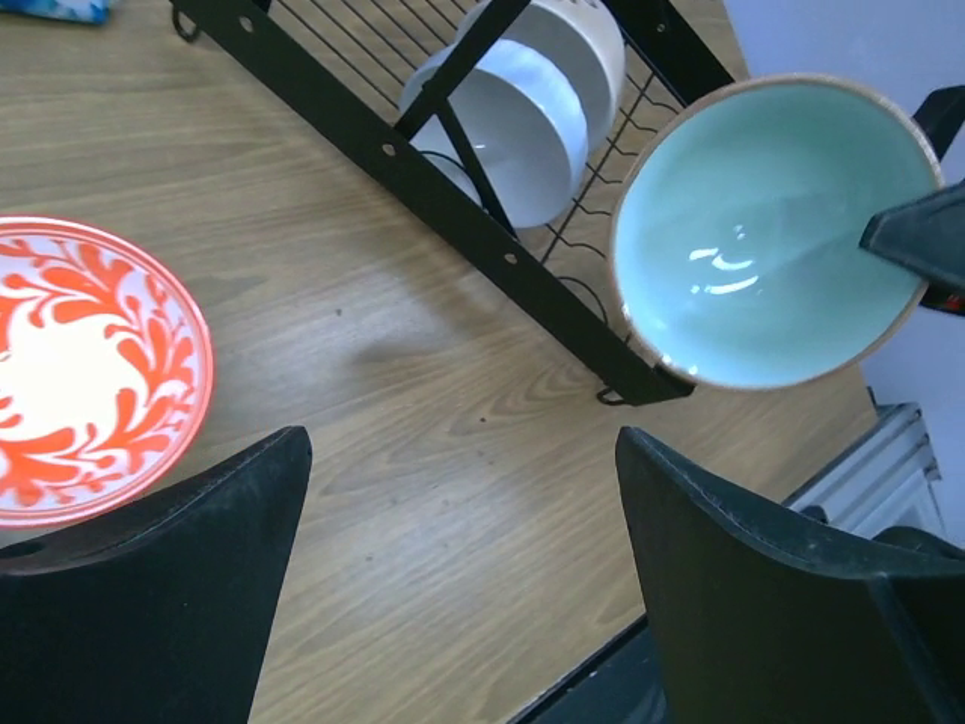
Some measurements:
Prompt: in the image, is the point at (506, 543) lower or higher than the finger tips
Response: Lower.

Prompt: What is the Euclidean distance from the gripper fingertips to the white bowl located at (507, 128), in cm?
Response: Approx. 23.5 centimeters.

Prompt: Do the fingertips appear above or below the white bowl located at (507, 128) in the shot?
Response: Below.

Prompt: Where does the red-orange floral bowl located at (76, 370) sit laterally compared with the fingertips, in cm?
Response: 17.3 centimeters to the left.

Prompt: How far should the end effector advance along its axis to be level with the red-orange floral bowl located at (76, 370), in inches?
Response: Approx. 3.2 inches.

